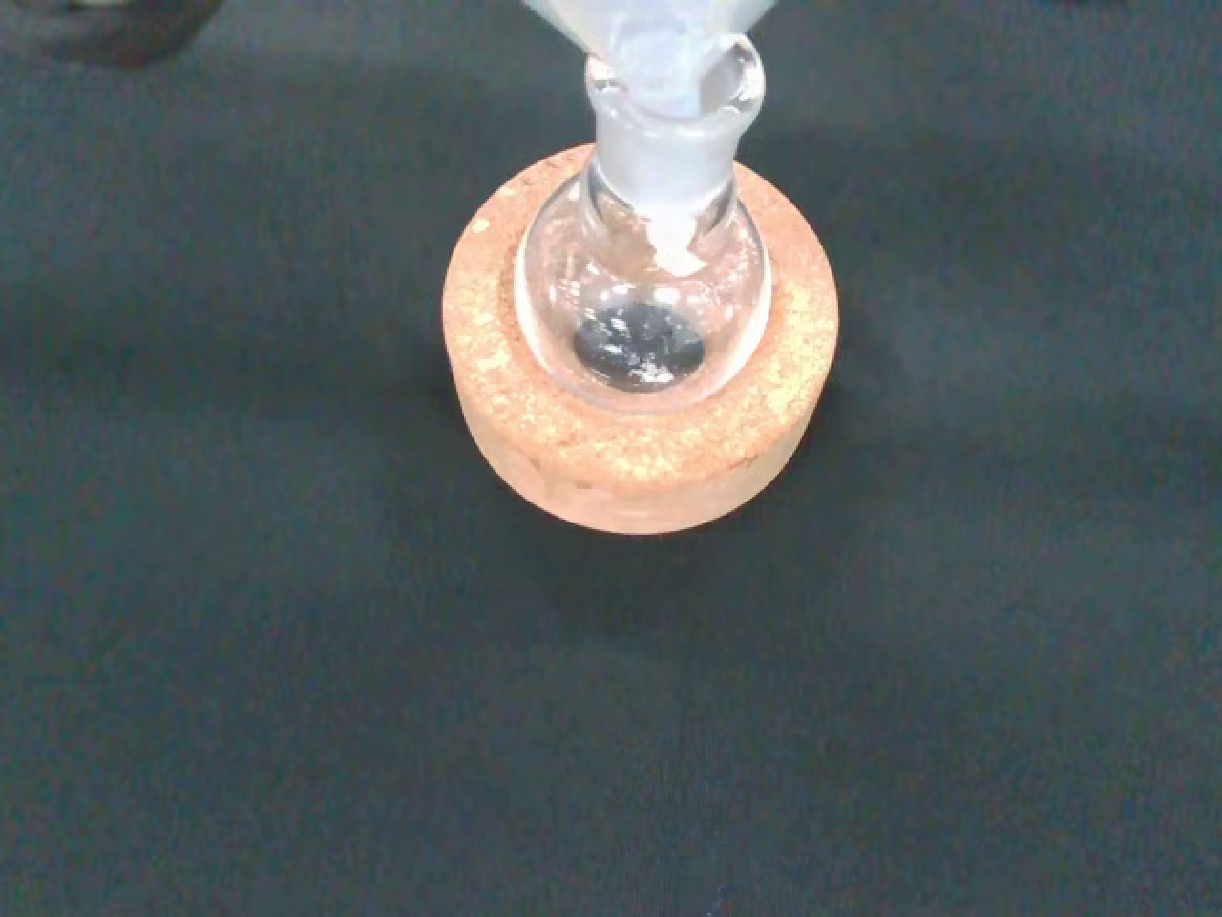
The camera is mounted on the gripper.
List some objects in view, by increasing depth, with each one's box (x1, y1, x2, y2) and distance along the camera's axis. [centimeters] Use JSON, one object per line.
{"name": "clear glass flask", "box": [514, 36, 771, 413], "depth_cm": 20.9}
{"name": "cork ring stand", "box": [443, 145, 838, 535], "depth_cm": 21.5}

